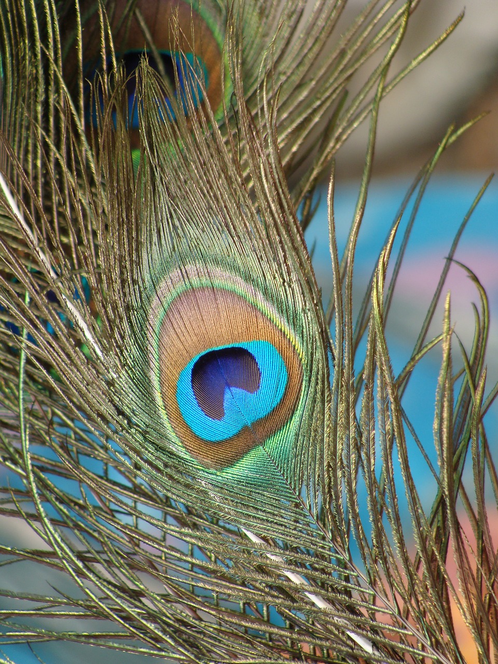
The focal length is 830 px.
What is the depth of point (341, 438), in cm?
14.8
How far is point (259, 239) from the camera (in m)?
0.159
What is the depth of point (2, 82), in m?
0.183
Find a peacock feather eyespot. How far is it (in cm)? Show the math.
Pixel: (222, 369)
Opposite edges: (201, 280), (242, 458)
Size in the image = sqrt((242 - 201)**2 + (458 - 280)**2) = 183 px
Real size ~ 3.6 cm
Distance = focal length * real size / size in the image = 830 * 3.6 / 183 = 16.3 cm
